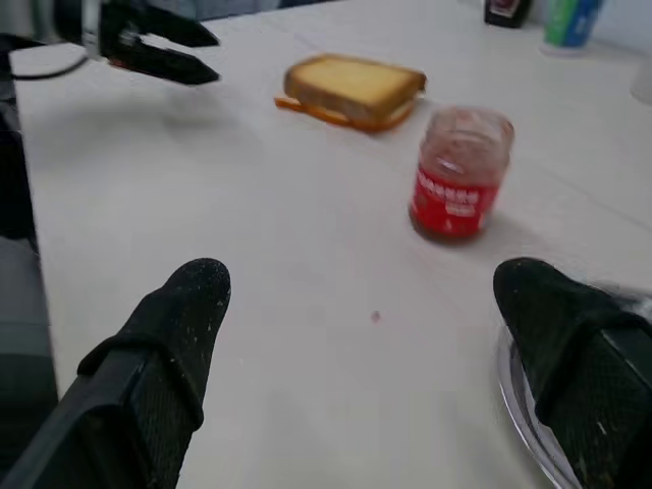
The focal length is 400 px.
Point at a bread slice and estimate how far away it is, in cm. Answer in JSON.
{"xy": [365, 91], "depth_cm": 41.2}
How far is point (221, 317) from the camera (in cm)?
9.7
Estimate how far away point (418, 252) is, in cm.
28.3
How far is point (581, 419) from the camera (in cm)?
6.9
